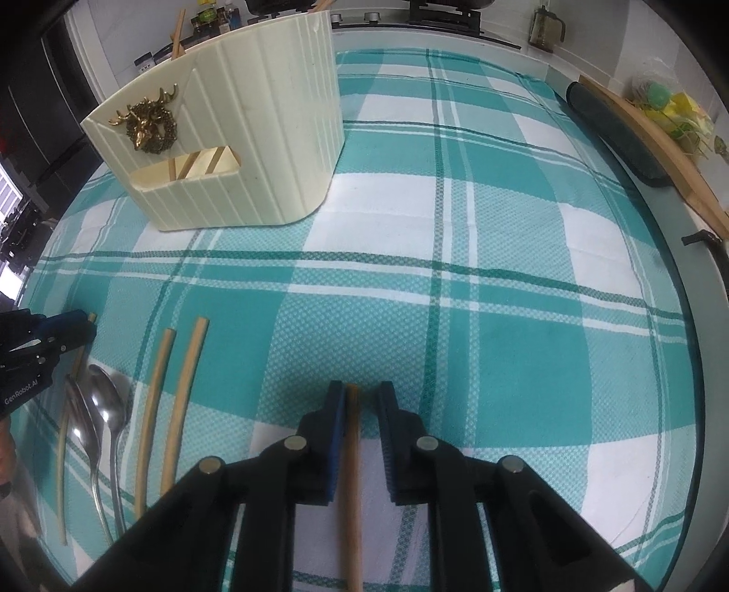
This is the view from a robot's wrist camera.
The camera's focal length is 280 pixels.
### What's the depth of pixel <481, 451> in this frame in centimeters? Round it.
Approximately 11 centimeters

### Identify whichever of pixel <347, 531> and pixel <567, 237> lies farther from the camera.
Pixel <567, 237>

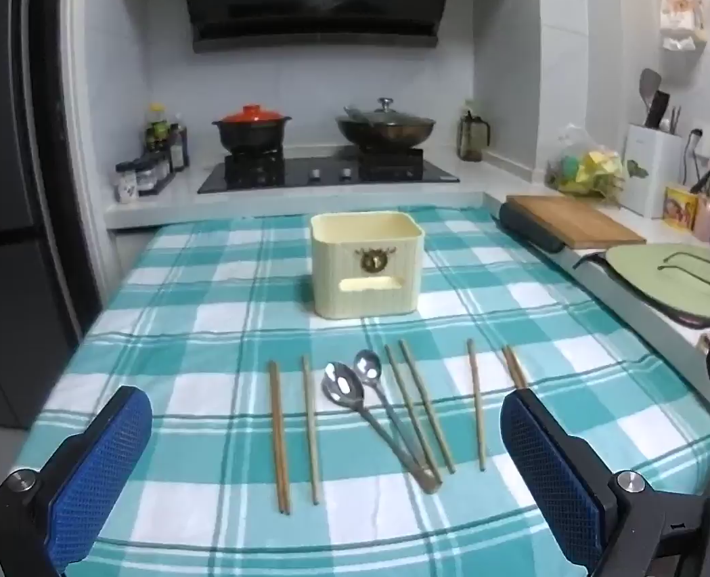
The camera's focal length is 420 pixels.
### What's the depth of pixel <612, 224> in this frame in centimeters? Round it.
Approximately 82 centimeters

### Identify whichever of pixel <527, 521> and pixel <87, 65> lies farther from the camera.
Pixel <87, 65>

